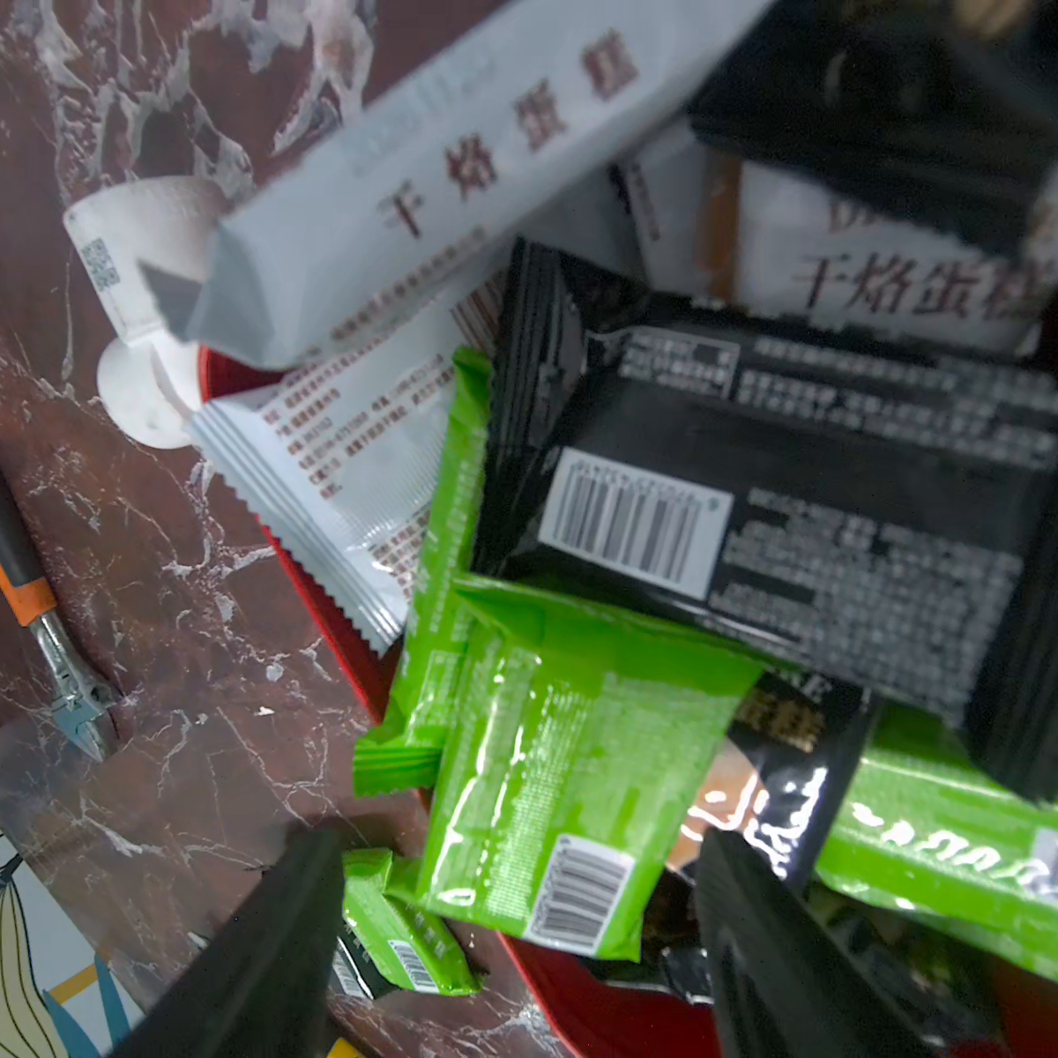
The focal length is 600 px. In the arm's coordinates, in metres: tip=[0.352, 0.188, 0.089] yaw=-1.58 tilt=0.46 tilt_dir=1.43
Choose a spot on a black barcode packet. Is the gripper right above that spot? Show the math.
Black barcode packet: pixel (792, 487)
Spot straight below the gripper: (543, 812)
Offset right in the picture: about 0.029 m
Offset up in the picture: about 0.056 m
Picture right, in the arm's axes = (cos(yaw), sin(yaw)) = (cos(-1.58), sin(-1.58)) = (-0.009, -1.000)
Picture up, in the arm's axes = (-sin(yaw), cos(yaw)) = (1.000, -0.009)
Move = offset right * picture right + offset up * picture up = 0.029 * (-0.009, -1.000) + 0.056 * (1.000, -0.009) = (0.056, -0.030) m
New position = tip + move = (0.352, 0.188) + (0.056, -0.030) = (0.408, 0.158) m
Length of the move = sqrt(0.056^2 + (-0.030)^2) = 0.064 m
Lined up (within 0.02 m)? 0.064 >= 0.02, so no
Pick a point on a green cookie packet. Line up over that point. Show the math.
Green cookie packet: pixel (598, 692)
Spot straight below the gripper: (543, 812)
Offset right in the picture: about 0.008 m
Offset up in the picture: about 0.024 m
Picture right, in the arm's axes = (cos(yaw), sin(yaw)) = (cos(-1.58), sin(-1.58)) = (-0.009, -1.000)
Picture up, in the arm's axes = (-sin(yaw), cos(yaw)) = (1.000, -0.009)
Move = offset right * picture right + offset up * picture up = 0.008 * (-0.009, -1.000) + 0.024 * (1.000, -0.009) = (0.024, -0.008) m
New position = tip + move = (0.352, 0.188) + (0.024, -0.008) = (0.376, 0.180) m
Length of the move = sqrt(0.024^2 + (-0.008)^2) = 0.025 m
Lined up before moving (within 0.02 m)? 0.025 >= 0.02, so no
